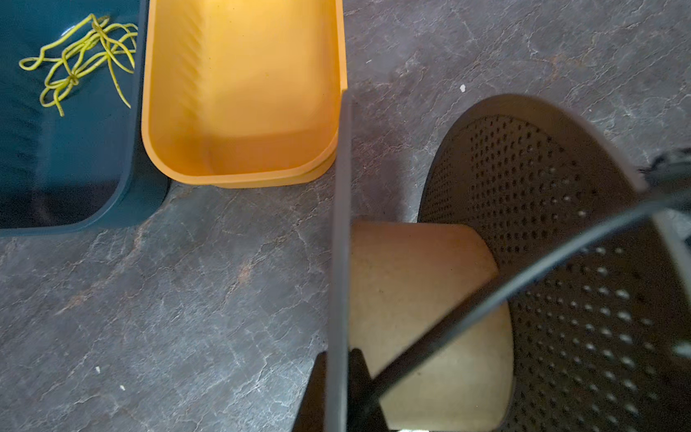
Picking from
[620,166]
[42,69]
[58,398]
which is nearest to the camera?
[620,166]

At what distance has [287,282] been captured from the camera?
25.9cm

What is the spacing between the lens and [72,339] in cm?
25.9

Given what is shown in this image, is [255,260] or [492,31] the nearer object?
[255,260]

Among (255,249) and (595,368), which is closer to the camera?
(595,368)

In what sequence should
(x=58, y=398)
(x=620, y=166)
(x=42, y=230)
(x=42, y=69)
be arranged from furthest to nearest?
(x=42, y=69), (x=58, y=398), (x=42, y=230), (x=620, y=166)

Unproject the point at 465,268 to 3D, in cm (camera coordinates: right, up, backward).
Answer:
(4.8, -1.9, -11.2)

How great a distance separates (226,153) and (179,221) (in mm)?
78

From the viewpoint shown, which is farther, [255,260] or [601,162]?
[255,260]

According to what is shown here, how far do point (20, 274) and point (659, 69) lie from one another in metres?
0.66

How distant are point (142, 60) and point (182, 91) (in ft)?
0.13

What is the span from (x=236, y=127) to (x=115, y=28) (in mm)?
167

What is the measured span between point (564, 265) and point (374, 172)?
199mm

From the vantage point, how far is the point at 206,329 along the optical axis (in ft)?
0.84

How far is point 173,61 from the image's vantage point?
0.25 metres

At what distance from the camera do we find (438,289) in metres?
0.11

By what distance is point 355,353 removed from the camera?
0.299ft

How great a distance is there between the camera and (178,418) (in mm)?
247

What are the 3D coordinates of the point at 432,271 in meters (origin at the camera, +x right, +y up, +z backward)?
(0.033, -0.020, -0.110)

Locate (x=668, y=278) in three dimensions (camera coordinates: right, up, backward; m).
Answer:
(0.063, -0.011, -0.057)

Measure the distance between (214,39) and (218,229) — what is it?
0.629 ft

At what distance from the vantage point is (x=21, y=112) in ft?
0.87

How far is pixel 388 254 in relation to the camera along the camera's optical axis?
0.11 meters
